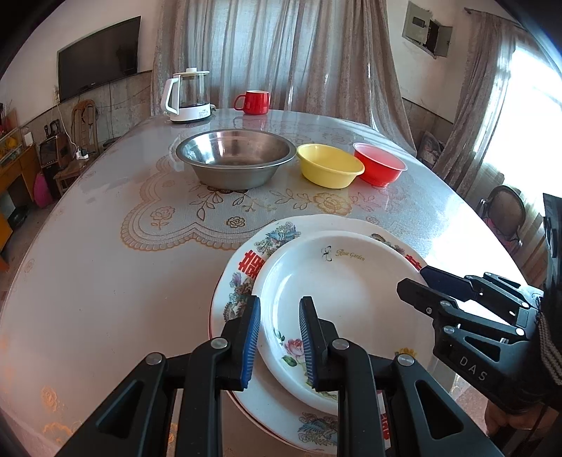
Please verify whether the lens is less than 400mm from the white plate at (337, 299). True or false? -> True.
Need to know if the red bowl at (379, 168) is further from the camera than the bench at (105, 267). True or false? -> True.
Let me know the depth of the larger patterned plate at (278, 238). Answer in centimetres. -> About 18.0cm.
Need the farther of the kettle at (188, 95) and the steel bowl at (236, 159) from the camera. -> Looks like the kettle.
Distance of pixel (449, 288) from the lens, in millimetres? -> 136mm from the camera.
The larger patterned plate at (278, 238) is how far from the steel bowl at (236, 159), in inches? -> They're about 8.6in apart.
